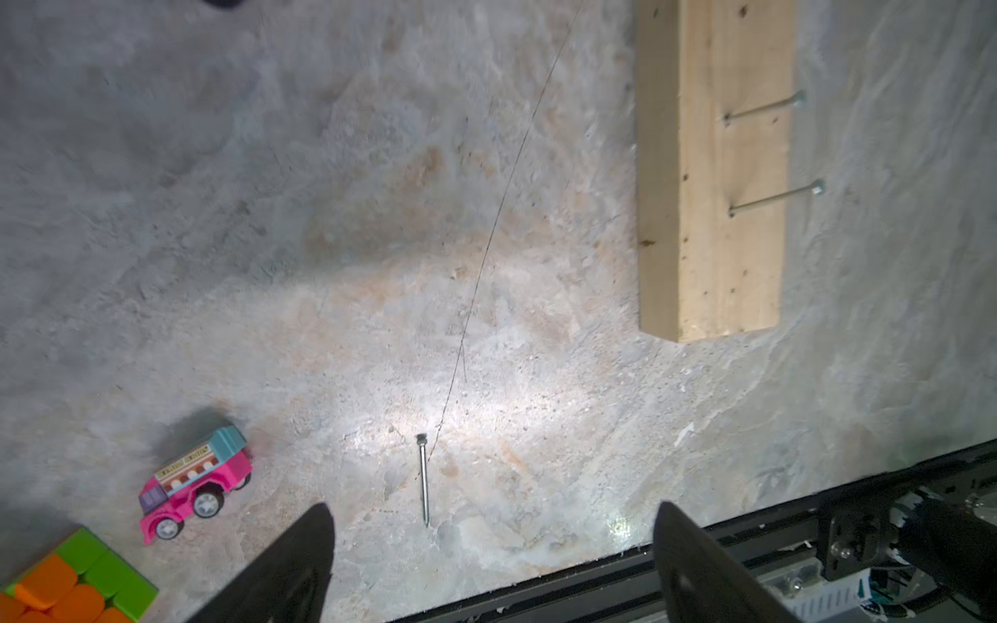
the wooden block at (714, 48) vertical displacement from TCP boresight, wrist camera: 125mm up
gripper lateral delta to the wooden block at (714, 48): 121mm to the right
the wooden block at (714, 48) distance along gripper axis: 168mm
